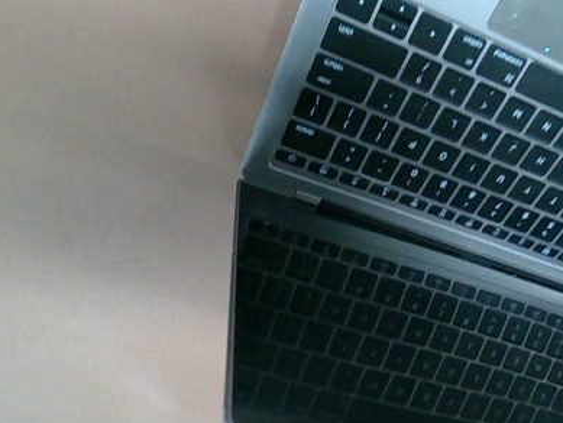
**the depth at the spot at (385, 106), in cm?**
29.0

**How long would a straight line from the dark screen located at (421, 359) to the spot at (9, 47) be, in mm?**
241

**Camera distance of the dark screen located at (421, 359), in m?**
0.212

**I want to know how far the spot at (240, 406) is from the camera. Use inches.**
6.0

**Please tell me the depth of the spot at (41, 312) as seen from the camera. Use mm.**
379

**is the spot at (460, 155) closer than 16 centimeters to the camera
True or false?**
False

